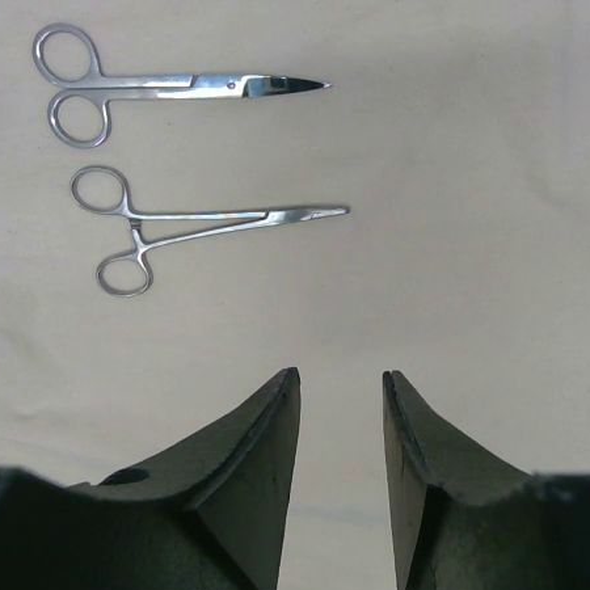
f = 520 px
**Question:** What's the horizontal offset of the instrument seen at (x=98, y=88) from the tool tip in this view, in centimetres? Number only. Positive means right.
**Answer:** -12.2

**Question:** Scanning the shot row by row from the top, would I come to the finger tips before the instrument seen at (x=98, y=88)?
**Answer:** no

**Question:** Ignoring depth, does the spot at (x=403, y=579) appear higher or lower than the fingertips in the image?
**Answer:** lower

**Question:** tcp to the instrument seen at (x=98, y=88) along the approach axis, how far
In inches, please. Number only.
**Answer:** 6.1

